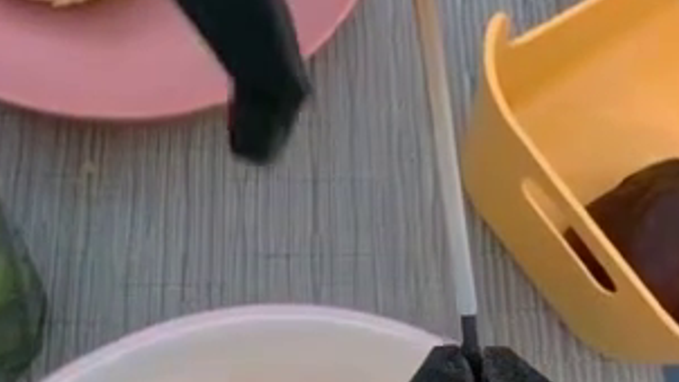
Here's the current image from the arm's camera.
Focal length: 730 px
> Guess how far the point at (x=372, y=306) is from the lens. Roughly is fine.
I'd say 28 centimetres.
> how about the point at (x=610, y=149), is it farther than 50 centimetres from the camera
No.
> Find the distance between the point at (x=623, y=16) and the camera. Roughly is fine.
That's 31 centimetres.
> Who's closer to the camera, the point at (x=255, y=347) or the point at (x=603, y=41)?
Closer: the point at (x=255, y=347)
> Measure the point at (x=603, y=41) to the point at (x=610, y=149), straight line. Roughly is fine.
Looks like 5 centimetres.
